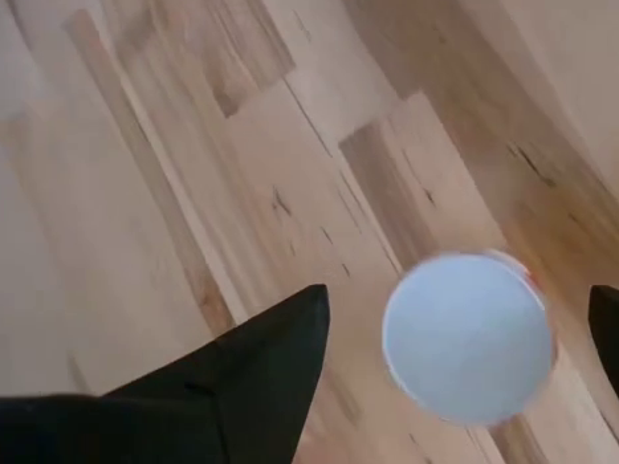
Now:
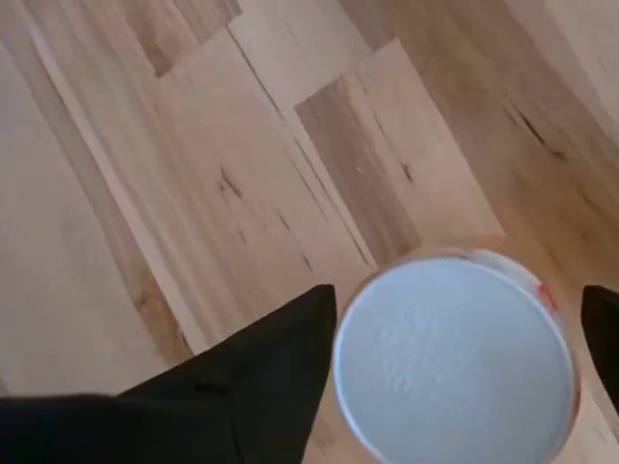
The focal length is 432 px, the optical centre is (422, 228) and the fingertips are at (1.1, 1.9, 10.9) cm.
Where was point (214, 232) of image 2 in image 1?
[267, 244]
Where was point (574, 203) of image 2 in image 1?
[563, 220]
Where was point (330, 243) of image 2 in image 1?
[365, 252]
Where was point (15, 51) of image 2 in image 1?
[108, 96]
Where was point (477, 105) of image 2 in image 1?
[486, 144]
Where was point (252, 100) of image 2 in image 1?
[303, 137]
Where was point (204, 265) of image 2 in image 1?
[259, 272]
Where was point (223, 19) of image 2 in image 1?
[280, 72]
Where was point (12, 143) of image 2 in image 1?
[101, 172]
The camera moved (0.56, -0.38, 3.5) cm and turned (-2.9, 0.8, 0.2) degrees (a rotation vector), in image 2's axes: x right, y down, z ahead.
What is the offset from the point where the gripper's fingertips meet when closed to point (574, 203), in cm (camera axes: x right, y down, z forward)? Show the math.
Match in image 1: (563, 220)
Lens distortion: small
Corrected for the turn = (563, 220) rotated by (2.9, -0.8, -0.2) degrees = (557, 198)
Shift in x = 557 - 574 = -17 px
Pixels from centre = 557 - 422 = 135 px
Depth = (focal length · move right - pixels from centre · move ahead) / shift = (432 · 0.56 - 135 · 3.5) / (-17) = (241.92 - 472.5) / (-17) = -230.58 / (-17) = 13.6 cm
Right of the camera = (x - centre x) · depth / focal length = (574 - 422) · 13.6 / 432 = 4.8 cm
Down from the camera = (y - centre y) · depth / focal length = (203 - 228) · 13.6 / 432 = -0.8 cm
From the fingertips = (right, down, depth) - fingertips = (4.8, -0.8, 13.6) - (1.1, 1.9, 10.9) = (3.7, -2.7, 2.7) cm
Between the fingers? no
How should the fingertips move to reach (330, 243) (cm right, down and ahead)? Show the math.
Match in image 1: (365, 252)
Lens distortion: small
Corrected for the turn = (365, 252) rotated by (2.9, -0.8, -0.2) degrees = (359, 230)
Shift in x = 359 - 330 = 29 px
Pixels from centre = 359 - 422 = -63 px
Depth = (focal length · move right - pixels from centre · move ahead) / shift = (432 · 0.56 - (-63) · 3.5) / 29 = (241.92 - (-220.5)) / 29 = 462.42 / 29 = 15.9 cm
Right of the camera = (x - centre x) · depth / focal length = (330 - 422) · 15.9 / 432 = -3.4 cm
Down from the camera = (y - centre y) · depth / focal length = (243 - 228) · 15.9 / 432 = 0.6 cm
From the fingertips = (right, down, depth) - fingertips = (-3.4, 0.6, 15.9) - (1.1, 1.9, 10.9) = (-4.5, -1.3, 5.0) cm
Between the fingers? no
